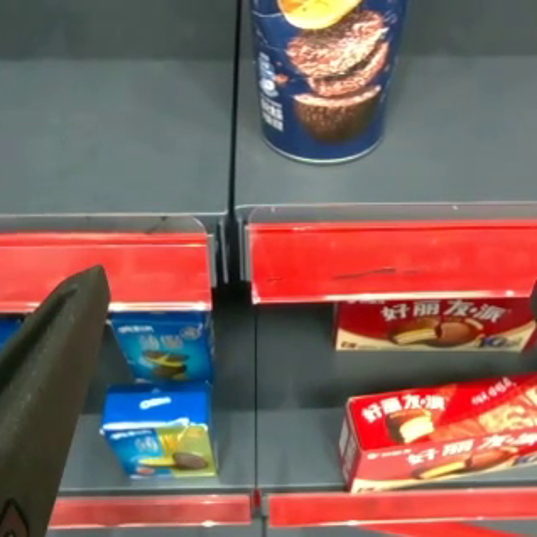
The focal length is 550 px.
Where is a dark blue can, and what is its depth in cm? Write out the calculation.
Position in the image: (328, 75)
Edges: (259, 81), (389, 81)
Apparent size = 389 − 259 = 130 px
Actual size ≈ 6.1 cm
Depth = focal length × actual size / apparent size = 550 × 6.1 / 130 = 25.8 cm
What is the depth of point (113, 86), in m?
0.318
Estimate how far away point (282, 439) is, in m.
0.579
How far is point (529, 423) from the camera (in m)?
0.502
